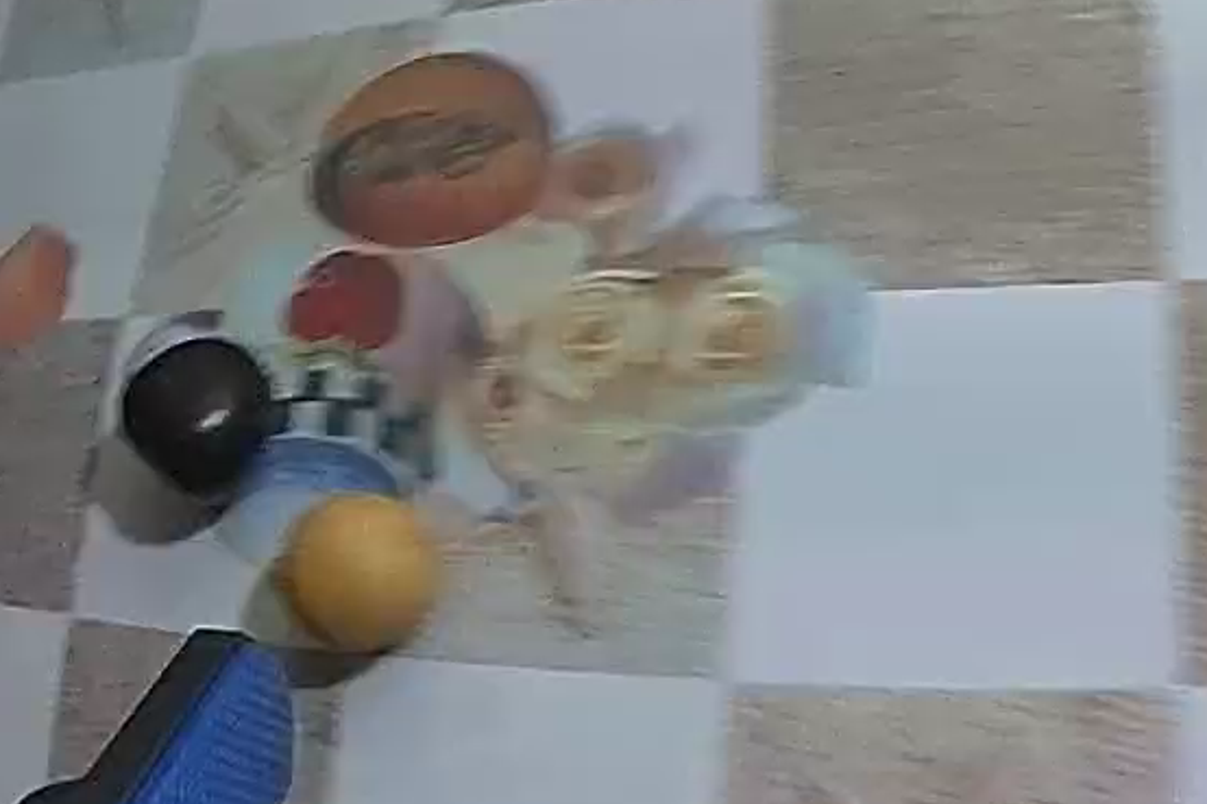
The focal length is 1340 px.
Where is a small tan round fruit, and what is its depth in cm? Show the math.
Location: (356, 574)
Edge pixels: (318, 503), (401, 642)
Span in pixels = √((401 - 318)² + (642 - 503)²) = 162 px
True span ≈ 2.5 cm
Depth = focal length · true span / span in pixels = 1340 · 2.5 / 162 = 20.7 cm
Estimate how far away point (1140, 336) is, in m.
0.197
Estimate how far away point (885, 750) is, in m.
0.183
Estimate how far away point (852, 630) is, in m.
0.191
